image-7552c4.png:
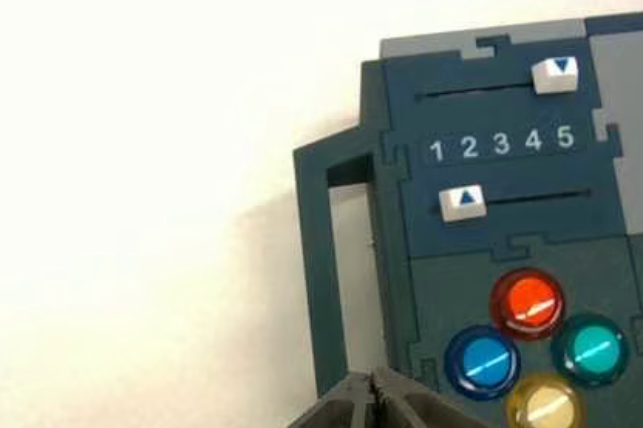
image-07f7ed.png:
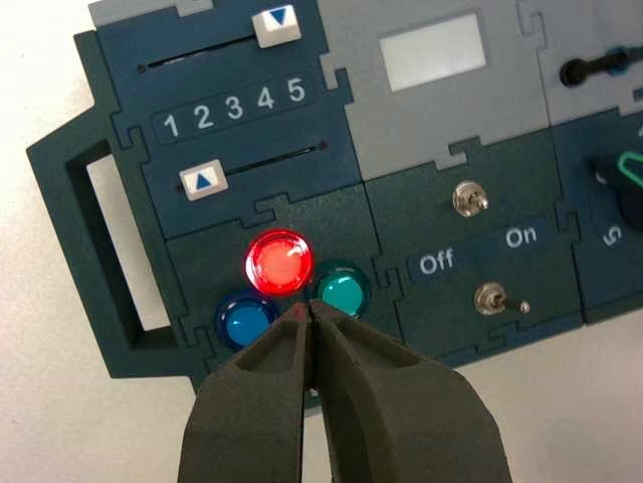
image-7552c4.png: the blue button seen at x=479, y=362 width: 3.1cm
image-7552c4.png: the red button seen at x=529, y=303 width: 3.0cm
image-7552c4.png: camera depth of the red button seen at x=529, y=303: 28.8cm
